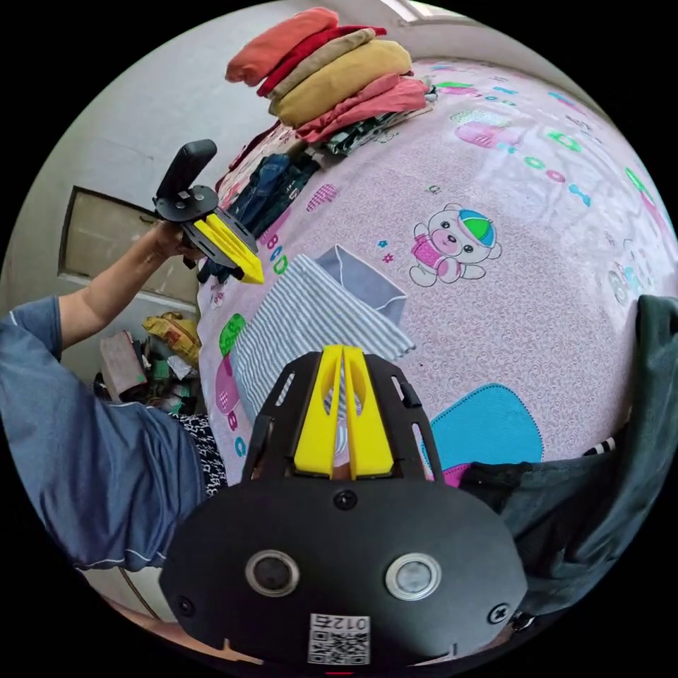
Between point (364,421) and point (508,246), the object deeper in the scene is point (508,246).
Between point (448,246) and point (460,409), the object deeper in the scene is point (448,246).
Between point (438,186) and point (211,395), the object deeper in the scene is point (211,395).
